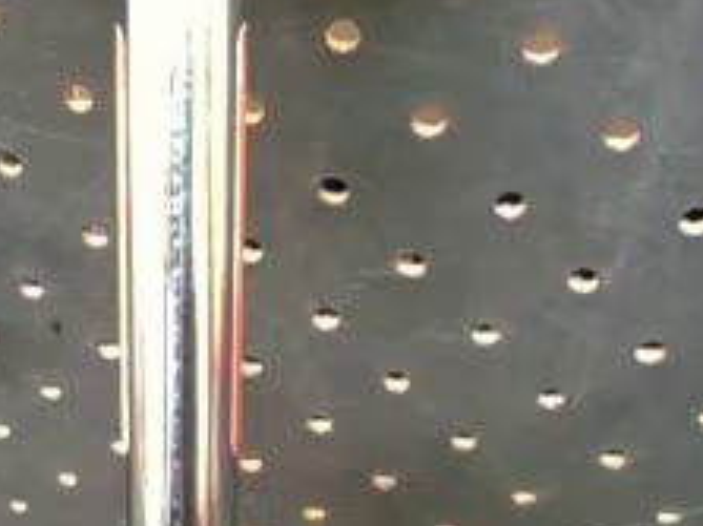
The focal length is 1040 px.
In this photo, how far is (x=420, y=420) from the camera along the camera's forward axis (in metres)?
0.182

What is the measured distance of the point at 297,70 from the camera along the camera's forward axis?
142 millimetres

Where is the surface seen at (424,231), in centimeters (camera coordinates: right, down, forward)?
(1.0, -0.4, 15.6)

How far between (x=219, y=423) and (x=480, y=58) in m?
0.073

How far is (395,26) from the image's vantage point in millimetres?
136

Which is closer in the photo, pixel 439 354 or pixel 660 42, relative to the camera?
pixel 660 42

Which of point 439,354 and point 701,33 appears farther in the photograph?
point 439,354

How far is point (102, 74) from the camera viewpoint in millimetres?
148

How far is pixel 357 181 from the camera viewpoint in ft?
0.497

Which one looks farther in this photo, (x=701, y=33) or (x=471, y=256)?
(x=471, y=256)

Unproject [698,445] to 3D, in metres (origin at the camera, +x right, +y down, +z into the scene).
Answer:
(0.055, 0.030, 0.178)

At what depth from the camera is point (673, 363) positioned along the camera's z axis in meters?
0.167

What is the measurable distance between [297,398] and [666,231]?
68 millimetres

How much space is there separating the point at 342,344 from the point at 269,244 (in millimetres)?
23

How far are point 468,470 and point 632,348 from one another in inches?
1.60

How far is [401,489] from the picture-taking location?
196 mm

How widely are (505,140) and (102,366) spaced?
0.087 meters

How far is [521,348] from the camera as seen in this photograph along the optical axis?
16.8 centimetres

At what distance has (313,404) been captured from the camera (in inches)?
7.23

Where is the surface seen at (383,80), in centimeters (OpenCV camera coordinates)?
(0.4, -2.4, 14.1)

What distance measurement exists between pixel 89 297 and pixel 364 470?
6.1 centimetres
